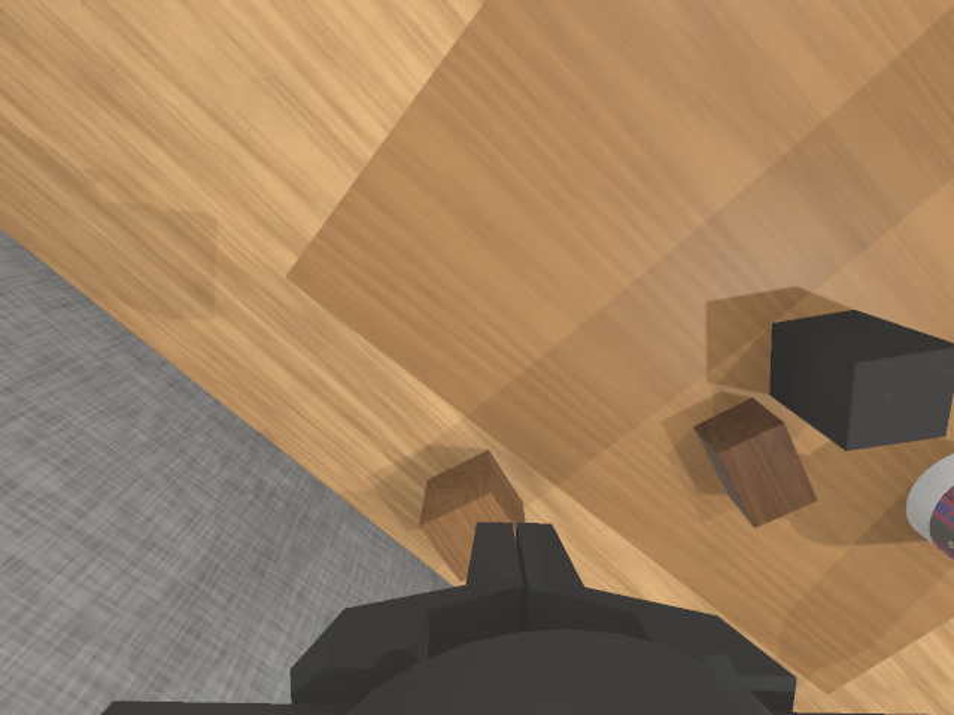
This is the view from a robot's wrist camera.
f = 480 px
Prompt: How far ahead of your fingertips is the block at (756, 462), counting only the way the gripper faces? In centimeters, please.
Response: 12.1 centimeters from the fingertips.

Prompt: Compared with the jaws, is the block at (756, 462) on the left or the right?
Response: The answer is right.

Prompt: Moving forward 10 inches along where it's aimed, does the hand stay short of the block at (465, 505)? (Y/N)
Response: N

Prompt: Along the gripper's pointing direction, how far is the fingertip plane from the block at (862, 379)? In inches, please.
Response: Looks like 3.3 inches.

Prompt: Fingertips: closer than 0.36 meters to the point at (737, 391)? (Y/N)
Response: Y

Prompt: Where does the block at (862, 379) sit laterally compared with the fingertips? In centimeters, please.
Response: Roughly 14.0 centimeters to the right.

